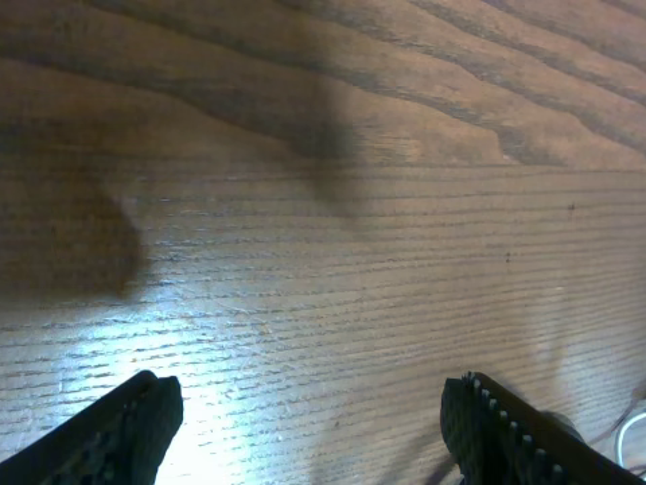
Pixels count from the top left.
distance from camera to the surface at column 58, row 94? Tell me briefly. Looking through the camera, the surface at column 58, row 94 is about 9.6 cm away.
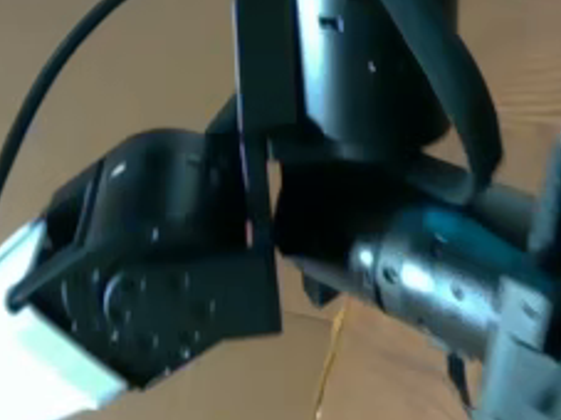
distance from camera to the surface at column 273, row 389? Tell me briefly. Looking through the camera, the surface at column 273, row 389 is about 105.3 cm away.
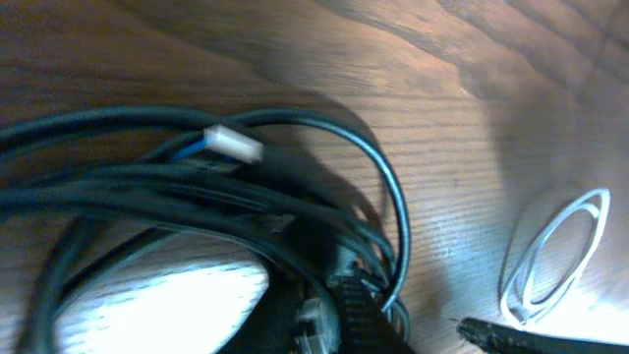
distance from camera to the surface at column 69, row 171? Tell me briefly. Looking through the camera, the surface at column 69, row 171 is about 7.0 cm away.
